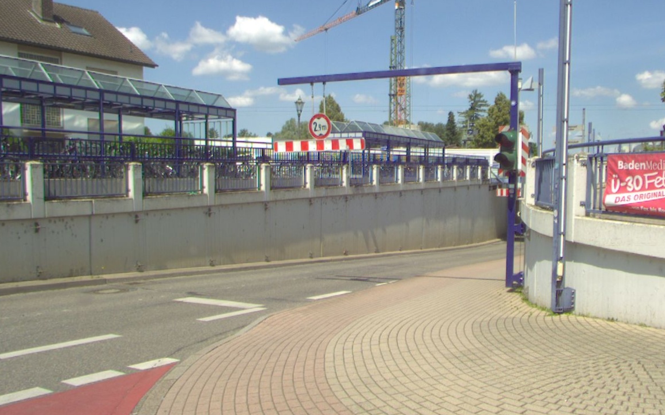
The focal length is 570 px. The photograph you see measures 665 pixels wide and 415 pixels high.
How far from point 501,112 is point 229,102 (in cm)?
5154

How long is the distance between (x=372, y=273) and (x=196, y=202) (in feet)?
18.2

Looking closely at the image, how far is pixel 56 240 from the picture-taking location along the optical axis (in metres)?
13.0

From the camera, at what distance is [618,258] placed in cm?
675

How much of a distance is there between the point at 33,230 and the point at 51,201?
0.69 metres

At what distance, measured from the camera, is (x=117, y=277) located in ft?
45.3

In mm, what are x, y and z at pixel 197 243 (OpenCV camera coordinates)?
(-3869, 1016, 16574)

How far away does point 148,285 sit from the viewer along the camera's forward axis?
13488mm

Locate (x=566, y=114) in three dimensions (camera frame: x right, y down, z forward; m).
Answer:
(3.18, -1.21, 7.49)

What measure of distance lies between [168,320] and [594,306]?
620 cm

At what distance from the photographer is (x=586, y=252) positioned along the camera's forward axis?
24.1ft

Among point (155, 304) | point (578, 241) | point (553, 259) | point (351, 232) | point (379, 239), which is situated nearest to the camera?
point (578, 241)

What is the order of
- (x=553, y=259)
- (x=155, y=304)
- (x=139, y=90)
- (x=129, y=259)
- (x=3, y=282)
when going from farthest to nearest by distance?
(x=139, y=90) → (x=129, y=259) → (x=3, y=282) → (x=155, y=304) → (x=553, y=259)

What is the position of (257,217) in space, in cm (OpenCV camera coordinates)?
(-243, 31, 1870)

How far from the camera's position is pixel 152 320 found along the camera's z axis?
899 centimetres

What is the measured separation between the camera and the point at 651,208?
6.25 meters

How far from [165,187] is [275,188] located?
4.80m

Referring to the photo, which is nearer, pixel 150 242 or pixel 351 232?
pixel 150 242

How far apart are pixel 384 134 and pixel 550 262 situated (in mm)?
23280

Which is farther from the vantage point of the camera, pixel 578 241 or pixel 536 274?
pixel 536 274

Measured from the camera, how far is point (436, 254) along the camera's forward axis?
94.0 feet

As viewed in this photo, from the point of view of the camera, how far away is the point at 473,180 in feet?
121

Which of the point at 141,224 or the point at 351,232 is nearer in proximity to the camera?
the point at 141,224
